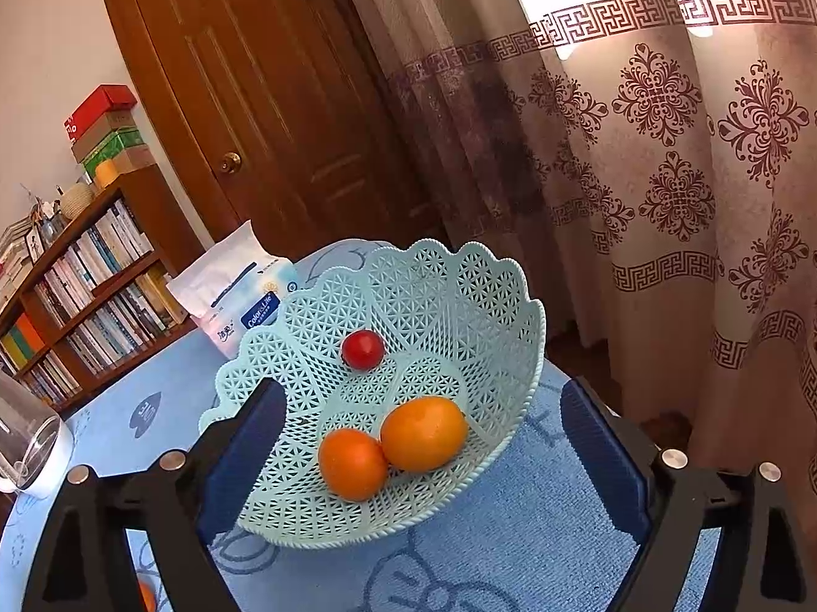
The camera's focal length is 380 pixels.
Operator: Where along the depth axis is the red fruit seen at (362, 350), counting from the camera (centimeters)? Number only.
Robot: 25.3
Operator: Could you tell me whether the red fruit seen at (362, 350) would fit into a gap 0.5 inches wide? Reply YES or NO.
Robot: NO
